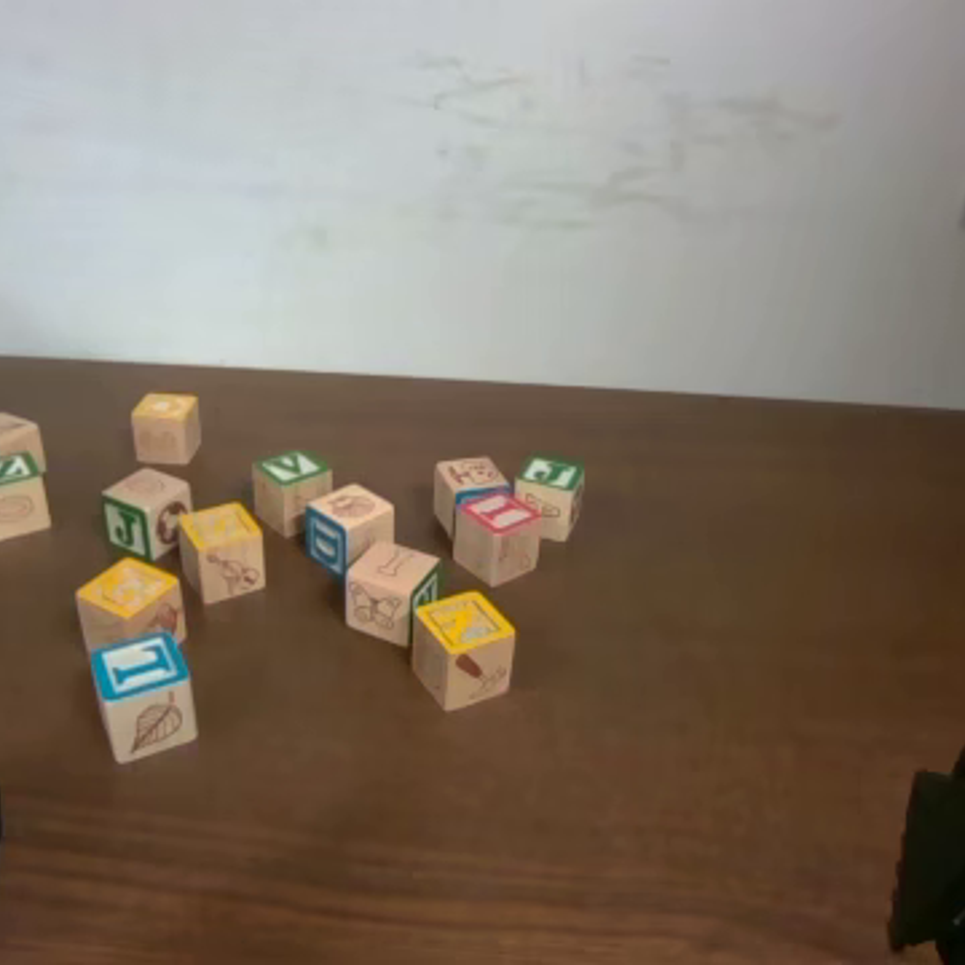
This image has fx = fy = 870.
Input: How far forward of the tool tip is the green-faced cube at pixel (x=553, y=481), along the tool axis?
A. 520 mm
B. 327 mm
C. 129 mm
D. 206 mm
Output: B. 327 mm
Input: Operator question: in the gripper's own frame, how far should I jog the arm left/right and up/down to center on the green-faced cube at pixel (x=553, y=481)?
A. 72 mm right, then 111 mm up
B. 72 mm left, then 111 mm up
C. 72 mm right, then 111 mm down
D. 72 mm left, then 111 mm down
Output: C. 72 mm right, then 111 mm down
